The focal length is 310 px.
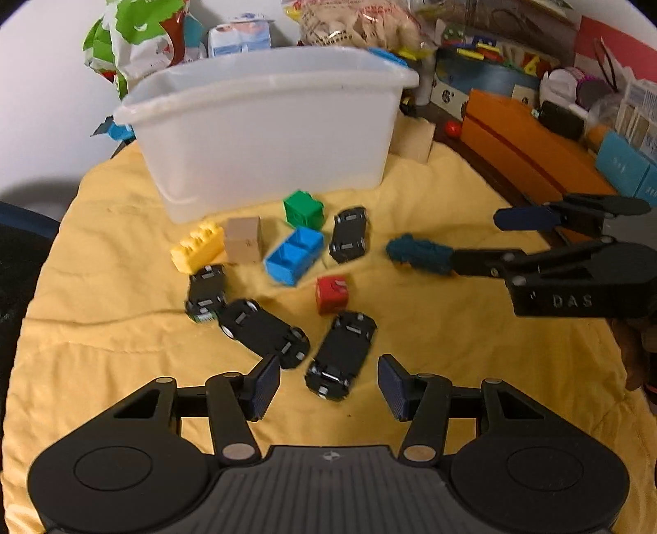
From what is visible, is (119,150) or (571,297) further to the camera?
(119,150)

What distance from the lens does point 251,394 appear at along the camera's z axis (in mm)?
97

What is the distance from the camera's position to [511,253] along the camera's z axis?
15.6 centimetres

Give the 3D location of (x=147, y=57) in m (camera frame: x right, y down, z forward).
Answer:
(-0.294, -0.381, 0.322)

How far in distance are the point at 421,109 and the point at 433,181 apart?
357 mm

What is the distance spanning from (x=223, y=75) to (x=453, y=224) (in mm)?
329

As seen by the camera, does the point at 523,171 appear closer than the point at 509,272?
No

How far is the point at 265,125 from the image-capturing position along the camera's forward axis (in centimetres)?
23.1

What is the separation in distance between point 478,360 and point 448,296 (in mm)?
60

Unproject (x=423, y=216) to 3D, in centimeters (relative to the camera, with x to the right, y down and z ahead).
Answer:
(9.8, -7.6, 29.6)

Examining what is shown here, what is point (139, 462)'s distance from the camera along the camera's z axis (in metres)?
0.049

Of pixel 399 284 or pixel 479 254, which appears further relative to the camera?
pixel 399 284

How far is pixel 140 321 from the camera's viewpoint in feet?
0.686

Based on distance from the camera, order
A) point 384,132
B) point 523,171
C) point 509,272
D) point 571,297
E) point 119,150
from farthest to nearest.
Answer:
point 119,150, point 523,171, point 384,132, point 509,272, point 571,297

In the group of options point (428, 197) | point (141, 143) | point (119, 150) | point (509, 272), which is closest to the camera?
point (509, 272)

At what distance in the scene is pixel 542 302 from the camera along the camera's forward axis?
12.3 cm

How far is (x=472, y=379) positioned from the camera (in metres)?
0.192

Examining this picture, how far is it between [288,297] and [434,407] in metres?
0.169

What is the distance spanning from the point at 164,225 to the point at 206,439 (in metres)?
0.224

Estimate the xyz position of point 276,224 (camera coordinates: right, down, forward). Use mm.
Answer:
(-48, -64, 286)

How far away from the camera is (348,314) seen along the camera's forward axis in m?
0.214

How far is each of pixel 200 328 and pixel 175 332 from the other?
2.1 centimetres

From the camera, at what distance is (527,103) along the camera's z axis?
43.6 cm
